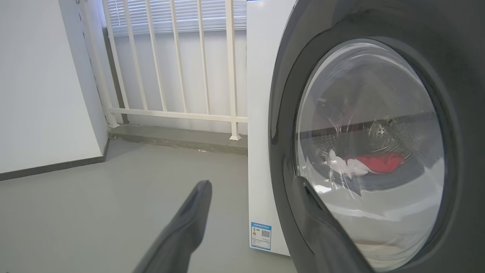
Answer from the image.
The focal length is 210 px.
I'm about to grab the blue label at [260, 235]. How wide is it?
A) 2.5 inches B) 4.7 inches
A
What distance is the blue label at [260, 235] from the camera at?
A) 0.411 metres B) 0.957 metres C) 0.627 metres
C
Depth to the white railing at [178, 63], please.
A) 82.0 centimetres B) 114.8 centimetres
B
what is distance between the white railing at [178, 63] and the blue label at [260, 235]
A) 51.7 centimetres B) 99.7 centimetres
B
